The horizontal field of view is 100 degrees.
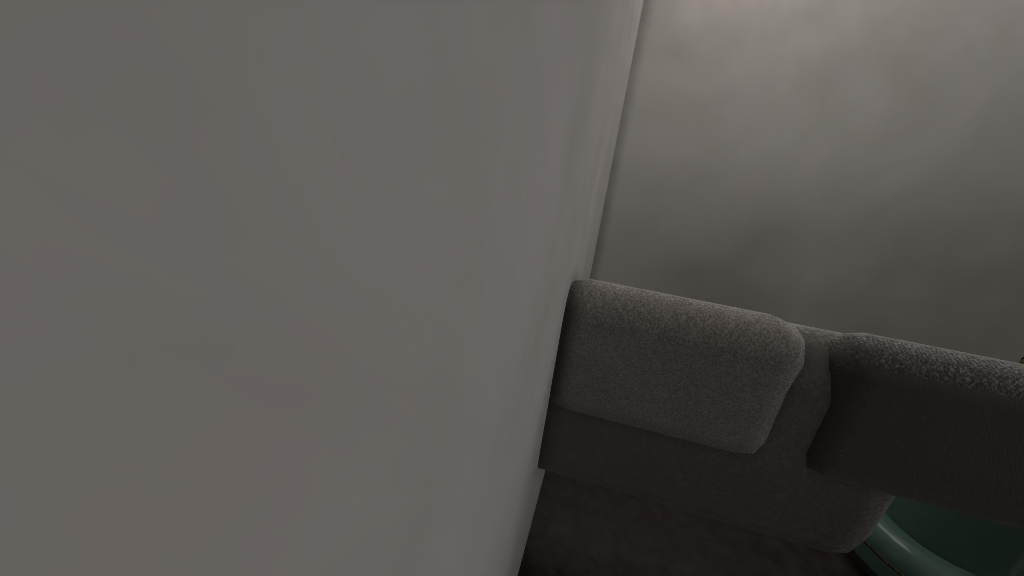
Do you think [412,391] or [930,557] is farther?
[930,557]

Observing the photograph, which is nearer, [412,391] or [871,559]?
[412,391]

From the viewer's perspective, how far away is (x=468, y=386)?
10.27 inches

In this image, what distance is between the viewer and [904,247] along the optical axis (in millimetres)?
1637

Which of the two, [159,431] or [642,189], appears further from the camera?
[642,189]

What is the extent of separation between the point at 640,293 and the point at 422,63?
2.645 feet

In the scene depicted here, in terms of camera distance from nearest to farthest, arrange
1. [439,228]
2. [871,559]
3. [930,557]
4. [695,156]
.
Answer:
1. [439,228]
2. [930,557]
3. [871,559]
4. [695,156]

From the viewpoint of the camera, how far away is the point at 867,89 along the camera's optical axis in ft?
4.926

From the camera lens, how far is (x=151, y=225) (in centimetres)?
6.4

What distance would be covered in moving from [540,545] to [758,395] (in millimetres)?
820

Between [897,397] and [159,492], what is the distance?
1.023m

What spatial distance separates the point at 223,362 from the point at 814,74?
198.5 centimetres

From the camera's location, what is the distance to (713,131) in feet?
5.473

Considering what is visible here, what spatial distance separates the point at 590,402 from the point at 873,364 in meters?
0.513

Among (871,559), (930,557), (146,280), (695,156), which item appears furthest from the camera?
(695,156)

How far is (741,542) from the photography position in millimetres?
1369

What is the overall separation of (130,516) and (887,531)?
1.792 m

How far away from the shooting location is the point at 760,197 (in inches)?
67.13

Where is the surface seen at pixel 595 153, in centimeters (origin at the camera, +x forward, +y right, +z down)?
(84.5, 16.3, -26.3)

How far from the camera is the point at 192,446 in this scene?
78 mm

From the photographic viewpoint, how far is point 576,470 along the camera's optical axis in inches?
40.80

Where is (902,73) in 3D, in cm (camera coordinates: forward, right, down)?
(146.2, 132.3, -72.7)

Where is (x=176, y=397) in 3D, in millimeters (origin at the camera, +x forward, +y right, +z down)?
(73, -57, 19)
